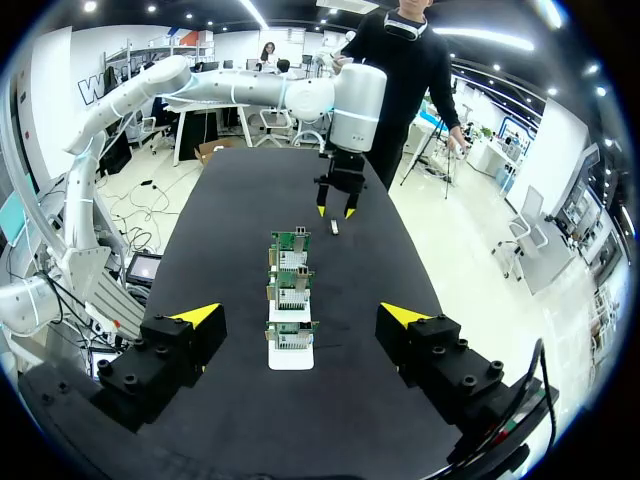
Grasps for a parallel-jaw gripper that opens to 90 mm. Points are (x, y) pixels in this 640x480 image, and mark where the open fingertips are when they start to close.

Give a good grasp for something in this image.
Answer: [[273, 344], [278, 310]]

